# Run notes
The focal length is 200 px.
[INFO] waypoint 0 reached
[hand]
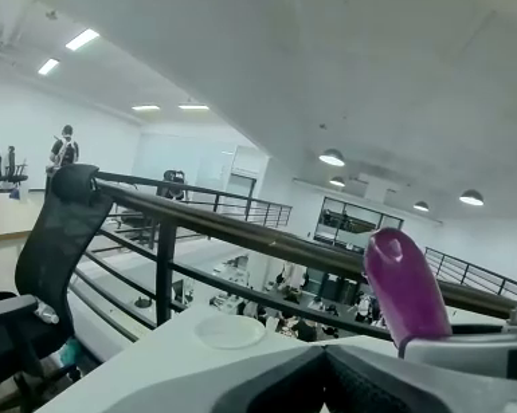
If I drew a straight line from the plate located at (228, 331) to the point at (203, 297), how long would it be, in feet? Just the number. 14.1
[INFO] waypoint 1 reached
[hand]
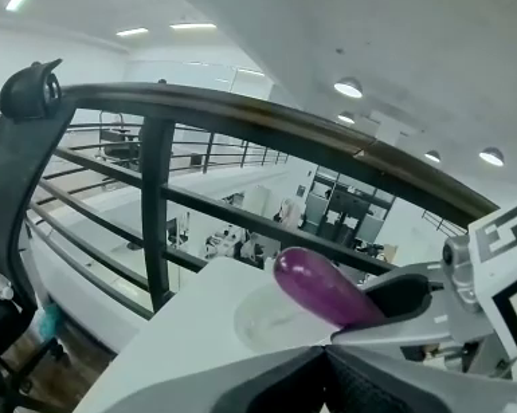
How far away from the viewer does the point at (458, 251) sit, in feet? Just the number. 0.3
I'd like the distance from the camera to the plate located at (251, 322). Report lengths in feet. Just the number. 0.7
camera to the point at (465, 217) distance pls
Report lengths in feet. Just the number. 0.8
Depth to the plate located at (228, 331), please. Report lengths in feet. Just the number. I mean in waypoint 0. 1.5
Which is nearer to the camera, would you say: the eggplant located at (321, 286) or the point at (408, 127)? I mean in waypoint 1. eggplant located at (321, 286)
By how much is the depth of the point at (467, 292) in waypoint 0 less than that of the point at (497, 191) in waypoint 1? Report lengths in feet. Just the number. 9.6
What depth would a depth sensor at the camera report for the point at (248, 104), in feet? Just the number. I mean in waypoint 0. 11.8
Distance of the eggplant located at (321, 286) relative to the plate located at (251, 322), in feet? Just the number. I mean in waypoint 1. 0.3
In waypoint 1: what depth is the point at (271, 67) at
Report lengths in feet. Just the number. 13.0
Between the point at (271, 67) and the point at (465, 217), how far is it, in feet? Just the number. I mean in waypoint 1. 15.3
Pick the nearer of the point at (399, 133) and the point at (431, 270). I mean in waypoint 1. point at (431, 270)
